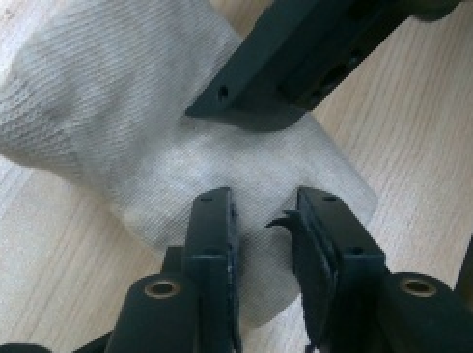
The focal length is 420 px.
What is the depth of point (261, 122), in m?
0.091
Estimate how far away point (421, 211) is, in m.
0.135
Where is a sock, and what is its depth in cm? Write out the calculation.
Position in the image: (143, 145)
Edge pixels: (49, 23), (290, 265)
Apparent size = √((290 - 49)² + (265 - 23)²) = 342 px
Actual size ≈ 7.1 cm
Depth = focal length × actual size / apparent size = 420 × 7.1 / 342 = 8.7 cm
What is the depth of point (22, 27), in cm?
12.3
